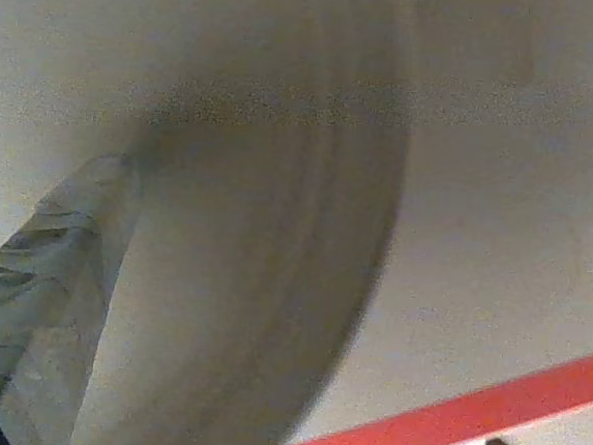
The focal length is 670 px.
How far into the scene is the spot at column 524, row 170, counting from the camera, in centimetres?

approximately 15 centimetres

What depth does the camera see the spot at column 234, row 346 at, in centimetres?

approximately 14 centimetres

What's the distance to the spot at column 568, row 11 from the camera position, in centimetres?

approximately 15 centimetres

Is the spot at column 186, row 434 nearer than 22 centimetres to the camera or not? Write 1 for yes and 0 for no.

1

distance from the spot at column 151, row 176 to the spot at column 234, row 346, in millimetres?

approximately 40 millimetres

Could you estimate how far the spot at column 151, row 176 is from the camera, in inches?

approximately 6 inches

